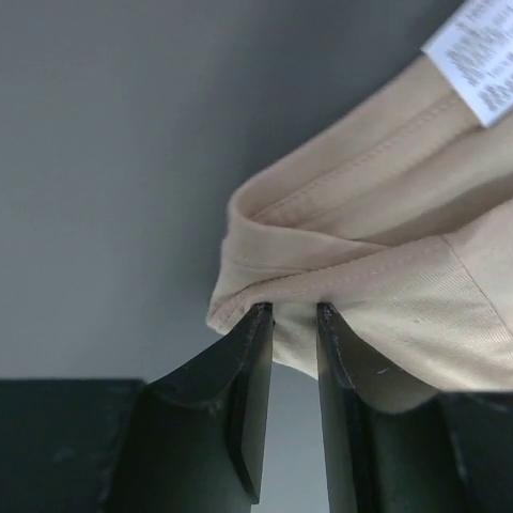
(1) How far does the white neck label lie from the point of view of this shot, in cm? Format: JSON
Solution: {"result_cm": 10.9}
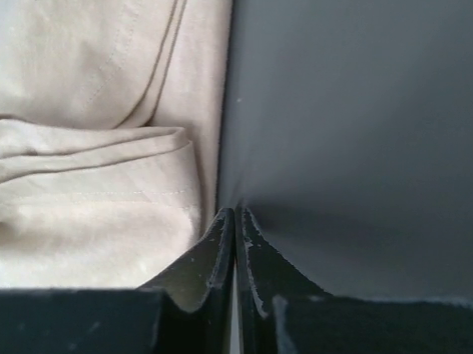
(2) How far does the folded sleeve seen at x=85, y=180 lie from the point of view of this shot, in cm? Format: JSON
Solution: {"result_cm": 16.9}
